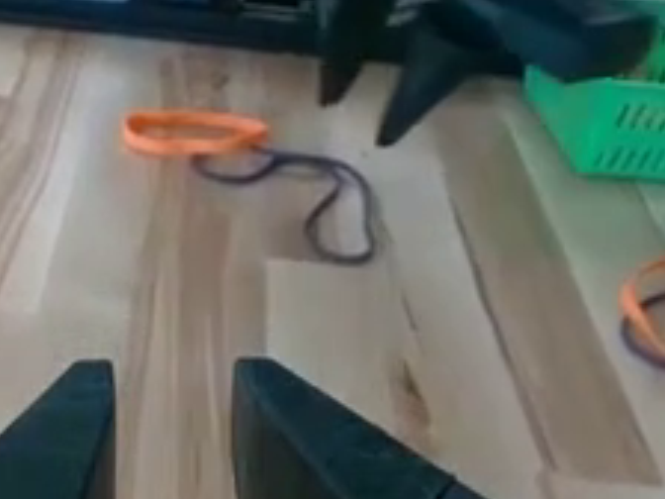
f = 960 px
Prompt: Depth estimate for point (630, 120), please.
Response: Close to 49.5 cm.

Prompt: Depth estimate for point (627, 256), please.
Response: Close to 46.6 cm.

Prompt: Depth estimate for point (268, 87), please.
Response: Close to 53.7 cm.

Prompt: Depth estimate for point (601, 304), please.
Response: Close to 43.4 cm.

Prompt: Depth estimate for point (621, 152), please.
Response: Close to 50.7 cm.

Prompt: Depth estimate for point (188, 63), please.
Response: Close to 54.4 cm.

